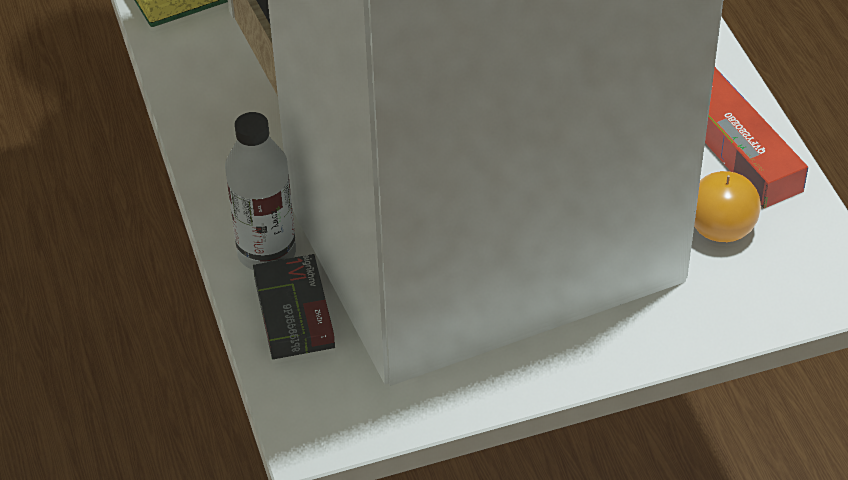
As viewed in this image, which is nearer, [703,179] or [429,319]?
[429,319]

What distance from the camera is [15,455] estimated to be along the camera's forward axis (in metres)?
2.408

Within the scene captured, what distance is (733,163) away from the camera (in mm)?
1859

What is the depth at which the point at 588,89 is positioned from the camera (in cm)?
153.0

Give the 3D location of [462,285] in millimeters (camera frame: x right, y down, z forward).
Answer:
(33, 39, 1643)

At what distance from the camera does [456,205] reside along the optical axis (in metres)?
1.564

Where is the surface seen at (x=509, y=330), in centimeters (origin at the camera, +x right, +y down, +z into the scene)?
(7.7, 8.2, 171.7)

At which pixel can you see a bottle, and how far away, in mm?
(259, 194), 1717 mm

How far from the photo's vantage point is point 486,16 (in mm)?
1425

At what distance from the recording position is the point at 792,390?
8.048ft

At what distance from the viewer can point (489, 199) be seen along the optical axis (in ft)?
5.171

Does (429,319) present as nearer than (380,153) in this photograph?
No

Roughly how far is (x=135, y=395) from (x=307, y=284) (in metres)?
0.779

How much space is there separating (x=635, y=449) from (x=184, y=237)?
2.309 feet

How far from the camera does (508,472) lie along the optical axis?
2.376 m

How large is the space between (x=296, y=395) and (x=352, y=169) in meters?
0.245

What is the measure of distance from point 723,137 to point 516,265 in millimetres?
318

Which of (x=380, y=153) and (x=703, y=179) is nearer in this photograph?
(x=380, y=153)
